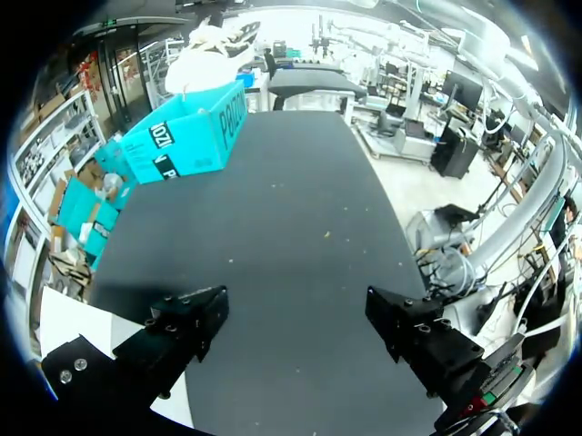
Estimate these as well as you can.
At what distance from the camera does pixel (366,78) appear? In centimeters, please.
290.1
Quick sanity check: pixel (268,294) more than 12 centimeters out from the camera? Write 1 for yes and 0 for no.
1
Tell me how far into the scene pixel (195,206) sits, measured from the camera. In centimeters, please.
36.2
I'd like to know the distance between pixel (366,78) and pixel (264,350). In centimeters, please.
437.1
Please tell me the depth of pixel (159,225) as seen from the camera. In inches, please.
13.0
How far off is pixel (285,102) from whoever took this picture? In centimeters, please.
120.9
